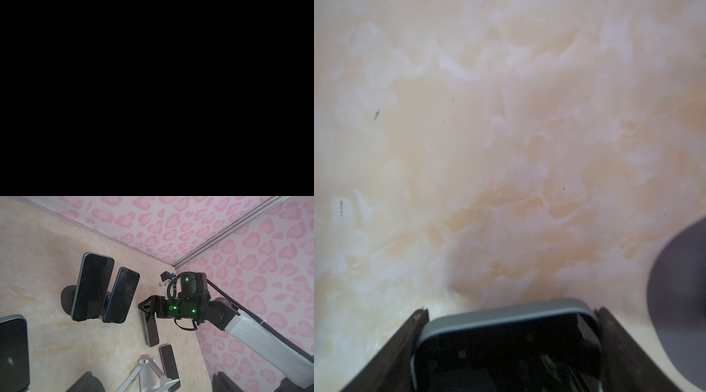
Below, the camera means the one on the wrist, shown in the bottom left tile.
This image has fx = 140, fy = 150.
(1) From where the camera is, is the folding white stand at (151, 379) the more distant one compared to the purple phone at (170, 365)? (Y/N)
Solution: N.
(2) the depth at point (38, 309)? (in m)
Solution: 0.294 meters.
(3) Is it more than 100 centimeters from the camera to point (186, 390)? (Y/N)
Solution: N.
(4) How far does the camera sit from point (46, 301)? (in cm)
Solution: 31.2 centimeters.
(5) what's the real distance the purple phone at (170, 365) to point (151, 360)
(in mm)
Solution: 106 millimeters.
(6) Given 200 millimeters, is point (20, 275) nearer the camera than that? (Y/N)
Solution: N.
